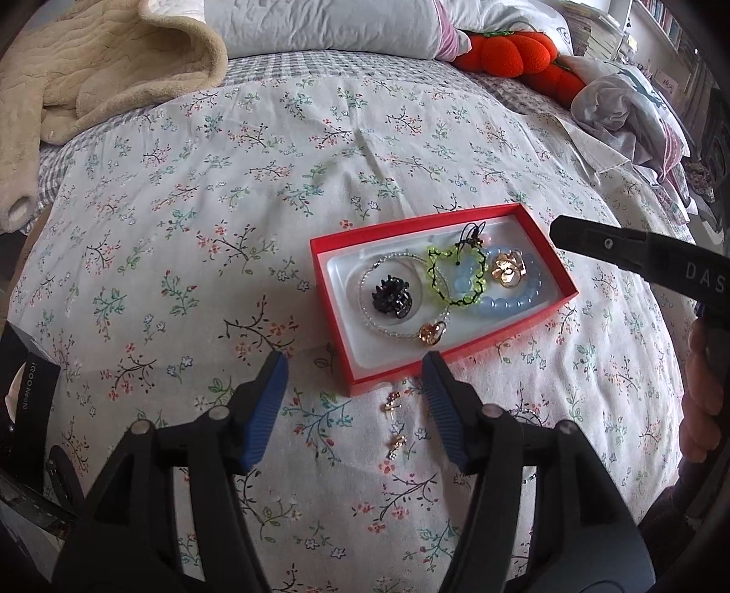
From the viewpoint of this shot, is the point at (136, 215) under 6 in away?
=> No
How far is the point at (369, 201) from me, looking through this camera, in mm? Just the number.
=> 257
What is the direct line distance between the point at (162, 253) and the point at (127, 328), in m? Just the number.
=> 0.077
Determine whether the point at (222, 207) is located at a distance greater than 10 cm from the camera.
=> Yes
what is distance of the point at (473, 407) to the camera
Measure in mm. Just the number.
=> 77
